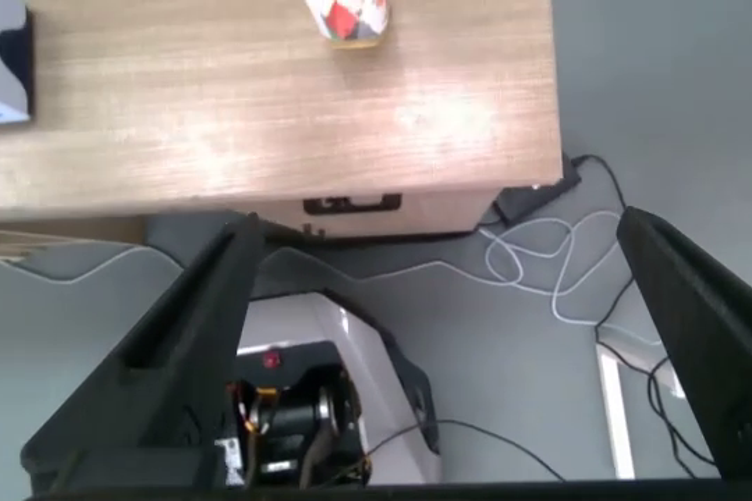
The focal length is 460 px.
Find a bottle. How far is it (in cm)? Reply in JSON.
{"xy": [350, 28], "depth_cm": 36.2}
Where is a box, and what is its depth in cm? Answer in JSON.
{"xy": [9, 78], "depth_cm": 39.3}
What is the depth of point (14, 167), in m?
0.414
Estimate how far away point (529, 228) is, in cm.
111.7
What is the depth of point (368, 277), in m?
1.149
